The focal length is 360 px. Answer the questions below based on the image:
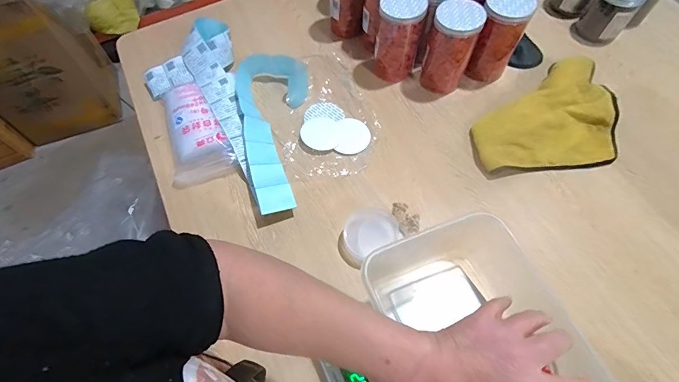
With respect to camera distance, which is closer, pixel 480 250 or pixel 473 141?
pixel 480 250

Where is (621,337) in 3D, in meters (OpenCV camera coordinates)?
(0.405, 0.213, 0.544)

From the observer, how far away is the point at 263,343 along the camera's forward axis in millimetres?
283

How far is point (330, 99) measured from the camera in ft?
2.442

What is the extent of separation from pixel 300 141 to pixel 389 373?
1.609ft

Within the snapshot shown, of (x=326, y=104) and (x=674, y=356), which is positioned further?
(x=326, y=104)

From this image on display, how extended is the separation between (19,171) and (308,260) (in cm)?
195.5

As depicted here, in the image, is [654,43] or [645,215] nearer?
[645,215]

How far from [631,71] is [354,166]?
1.962 ft

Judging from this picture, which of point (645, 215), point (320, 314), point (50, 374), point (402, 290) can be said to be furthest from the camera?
point (645, 215)

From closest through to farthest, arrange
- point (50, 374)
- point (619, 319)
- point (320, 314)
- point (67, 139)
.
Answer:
point (50, 374) → point (320, 314) → point (619, 319) → point (67, 139)

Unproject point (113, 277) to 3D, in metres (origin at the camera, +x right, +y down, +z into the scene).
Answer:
(-0.147, 0.056, 0.223)

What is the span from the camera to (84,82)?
5.088 ft

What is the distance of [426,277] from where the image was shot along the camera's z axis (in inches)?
20.07

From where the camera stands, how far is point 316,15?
882mm

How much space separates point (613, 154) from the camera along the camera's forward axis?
0.677 metres

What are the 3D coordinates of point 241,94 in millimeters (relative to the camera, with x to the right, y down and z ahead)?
(-198, -192, 719)

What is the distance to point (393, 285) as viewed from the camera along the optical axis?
1.659 ft

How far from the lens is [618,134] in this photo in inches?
28.58

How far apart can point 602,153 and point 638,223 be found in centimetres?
13.1

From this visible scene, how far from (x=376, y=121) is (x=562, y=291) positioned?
424 millimetres

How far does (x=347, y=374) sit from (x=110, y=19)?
6.194ft

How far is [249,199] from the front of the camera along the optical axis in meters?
0.650
